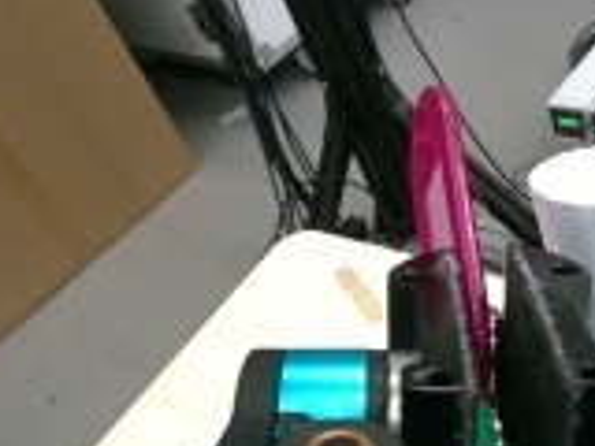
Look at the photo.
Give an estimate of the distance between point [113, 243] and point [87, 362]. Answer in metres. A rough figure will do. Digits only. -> 0.4
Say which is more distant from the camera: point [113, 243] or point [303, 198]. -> point [113, 243]
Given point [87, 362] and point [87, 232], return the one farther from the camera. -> point [87, 232]
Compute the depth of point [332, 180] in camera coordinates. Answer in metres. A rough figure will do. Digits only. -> 1.2
